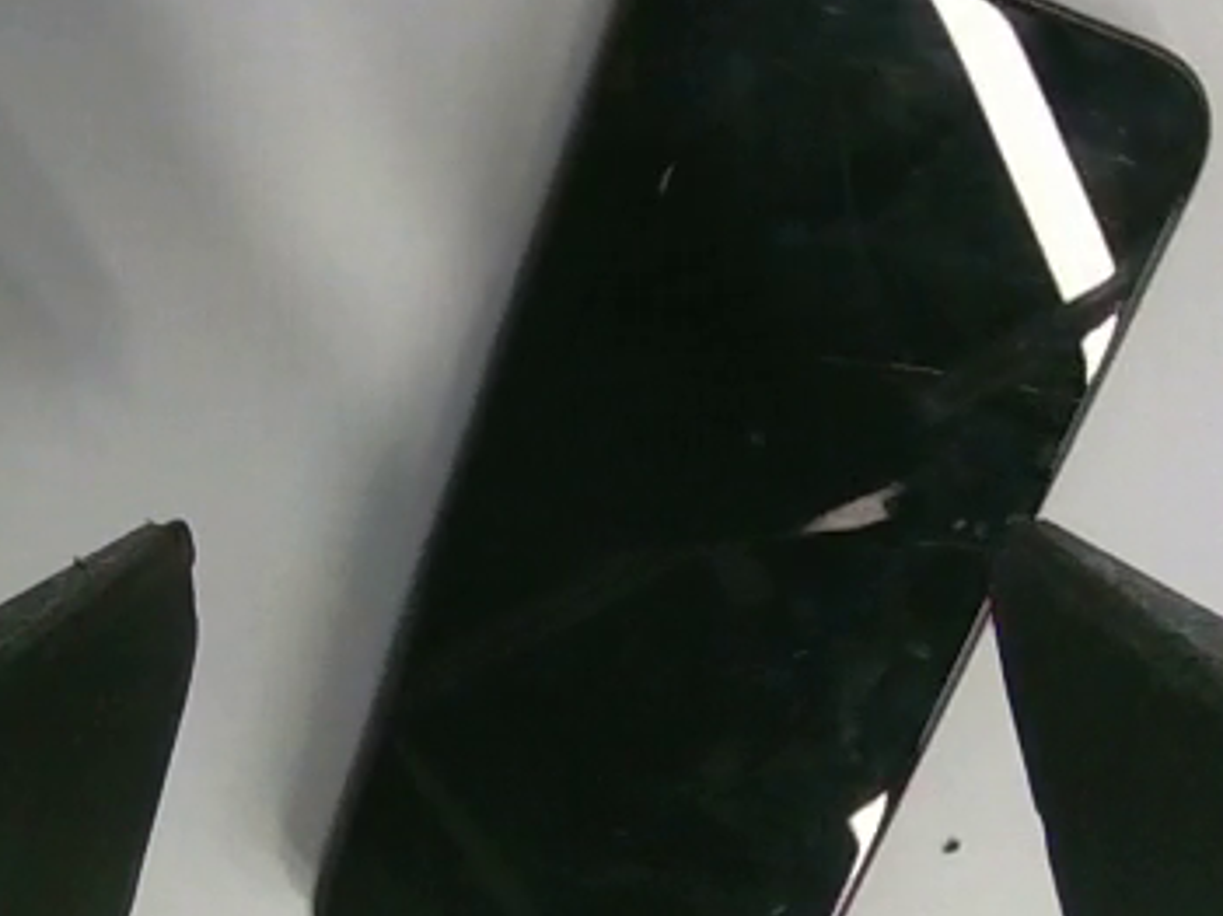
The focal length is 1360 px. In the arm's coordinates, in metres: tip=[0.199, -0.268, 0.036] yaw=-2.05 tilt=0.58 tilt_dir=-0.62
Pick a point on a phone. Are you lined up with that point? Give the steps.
Phone: pixel (871, 190)
Going straight down, the gripper lands at: (572, 479)
Error right in the image ≈ 0.035 m
Error up in the image ≈ 0.034 m
Image right, in the arm's axes = (cos(yaw), sin(yaw)) = (cos(-2.05), sin(-2.05)) = (-0.461, -0.887)
Image up, in the arm's axes = (-sin(yaw), cos(yaw)) = (0.887, -0.461)
Move = error right · image right + error up · image up = 0.035 · (-0.461, -0.887) + 0.034 · (0.887, -0.461) = (0.014, -0.047) m
Goal = tip + move = (0.199, -0.268) + (0.014, -0.047) = (0.213, -0.315) m
Distance to move = √(0.014² + (-0.047)²) = 0.049 m
Lined up (within 0.02 m)? 0.049 ≥ 0.02, so no
